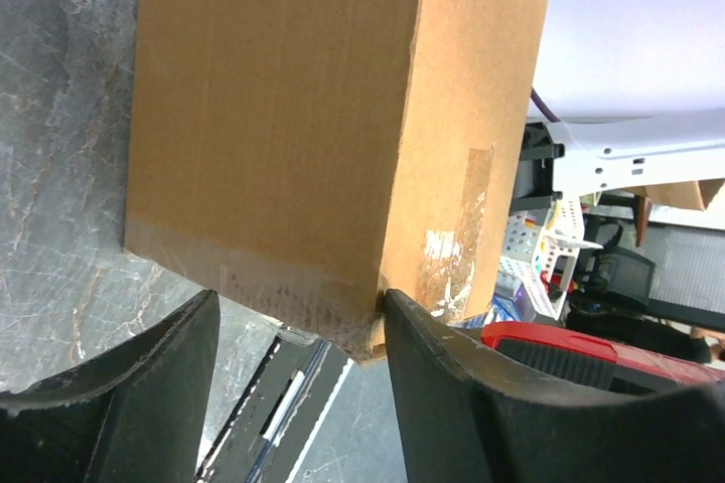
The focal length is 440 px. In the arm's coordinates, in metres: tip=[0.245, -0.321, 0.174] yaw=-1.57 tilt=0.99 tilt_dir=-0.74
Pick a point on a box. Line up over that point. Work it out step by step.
Box: at (328, 111)
Spot straight below the gripper: (103, 233)
Offset right in the picture ≈ 0.022 m
Offset up in the picture ≈ 0.063 m
Picture right, in the arm's axes = (cos(yaw), sin(yaw)) = (cos(-1.57), sin(-1.57)) = (0.001, -1.000)
Picture up, in the arm's axes = (-sin(yaw), cos(yaw)) = (1.000, 0.001)
Move = offset right × picture right + offset up × picture up = 0.022 × (0.001, -1.000) + 0.063 × (1.000, 0.001) = (0.063, -0.022) m
Goal = tip + move = (0.245, -0.321) + (0.063, -0.022) = (0.308, -0.343) m
Length of the move = √(0.063² + (-0.022)²) = 0.067 m
Lined up already (within 0.02 m)? 0.067 ≥ 0.02, so no
